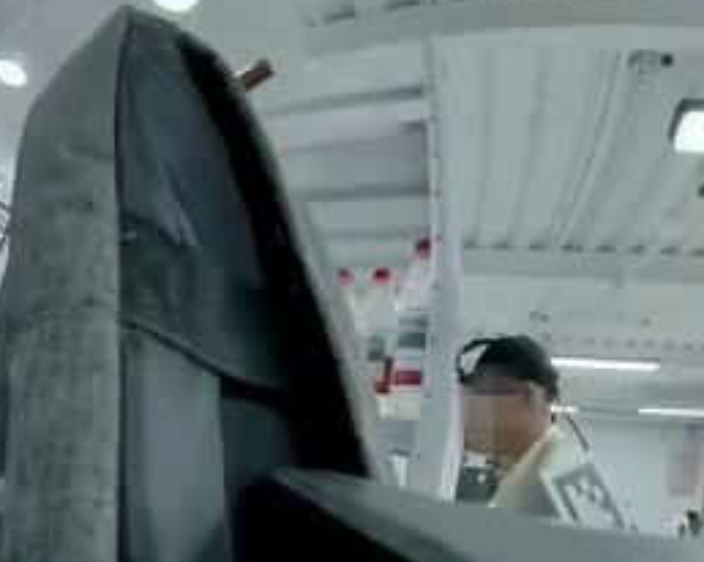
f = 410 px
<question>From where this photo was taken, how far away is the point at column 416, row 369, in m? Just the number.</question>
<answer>0.470</answer>
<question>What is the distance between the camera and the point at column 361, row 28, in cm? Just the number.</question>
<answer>147.5</answer>
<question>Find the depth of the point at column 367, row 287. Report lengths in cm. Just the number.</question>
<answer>65.4</answer>
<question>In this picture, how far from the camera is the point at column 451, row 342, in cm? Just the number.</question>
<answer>45.3</answer>
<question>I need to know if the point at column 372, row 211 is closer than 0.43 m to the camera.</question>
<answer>no</answer>
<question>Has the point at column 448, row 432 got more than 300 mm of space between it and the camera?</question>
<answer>yes</answer>
